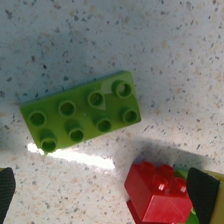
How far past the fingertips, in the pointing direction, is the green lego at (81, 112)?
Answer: 22 mm.
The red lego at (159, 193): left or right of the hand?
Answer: Right.
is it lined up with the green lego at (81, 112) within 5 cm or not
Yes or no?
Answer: Yes.
